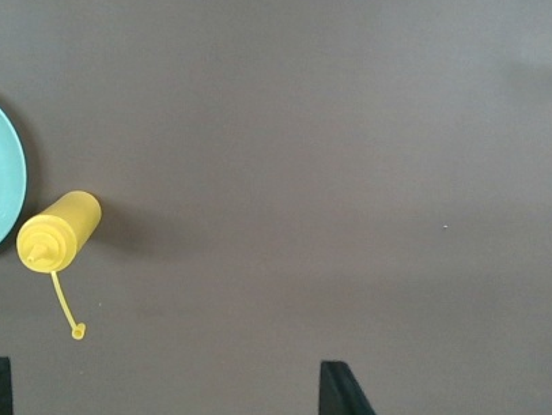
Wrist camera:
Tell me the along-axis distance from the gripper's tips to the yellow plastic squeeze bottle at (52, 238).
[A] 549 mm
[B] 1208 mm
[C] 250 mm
[C] 250 mm

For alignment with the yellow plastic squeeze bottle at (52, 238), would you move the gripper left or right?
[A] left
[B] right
[A] left

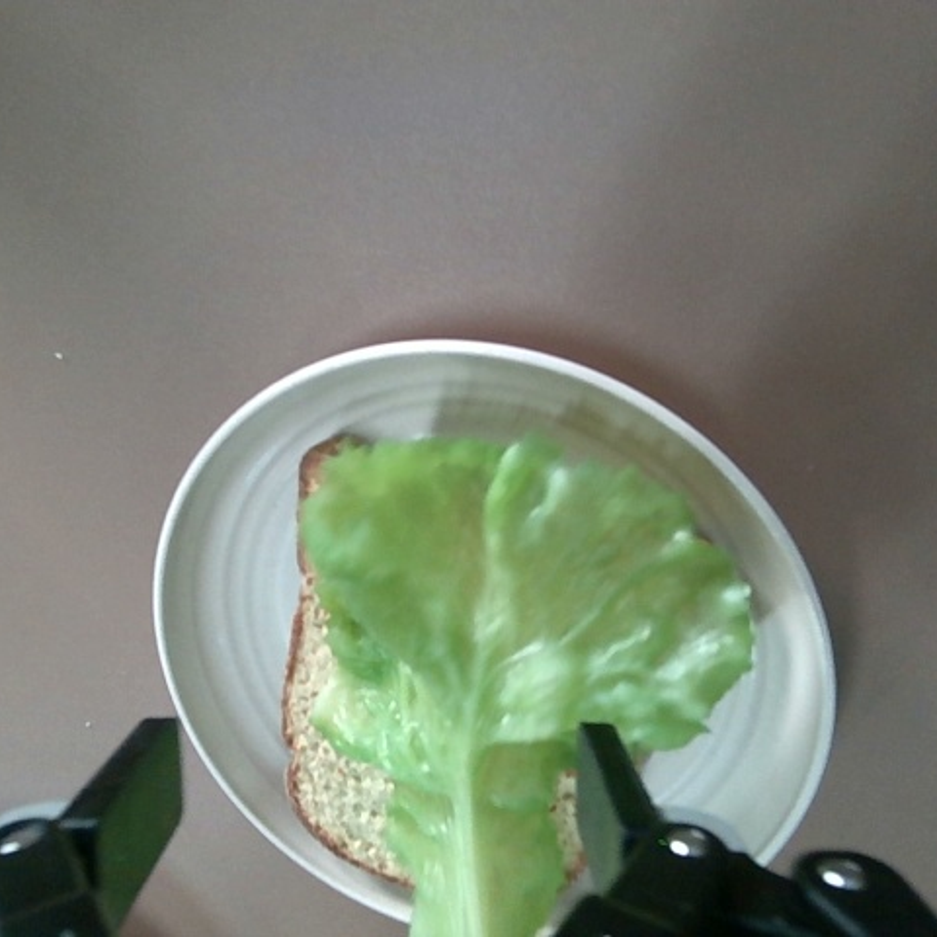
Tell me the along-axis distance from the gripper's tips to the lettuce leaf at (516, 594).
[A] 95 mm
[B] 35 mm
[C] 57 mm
[B] 35 mm

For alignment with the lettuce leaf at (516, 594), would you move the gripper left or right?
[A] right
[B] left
[A] right

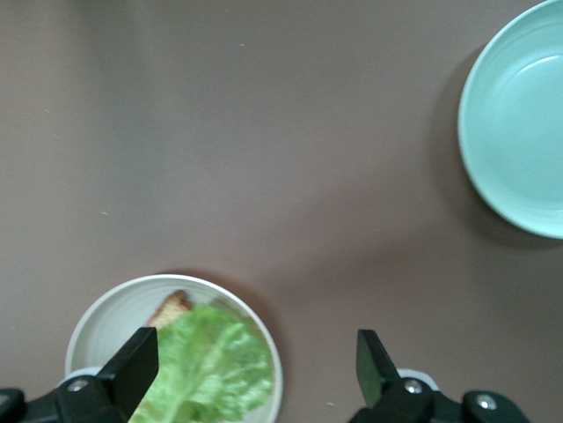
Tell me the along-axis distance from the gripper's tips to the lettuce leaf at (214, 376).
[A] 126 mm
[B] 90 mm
[A] 126 mm

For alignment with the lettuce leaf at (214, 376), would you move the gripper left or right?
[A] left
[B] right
[A] left

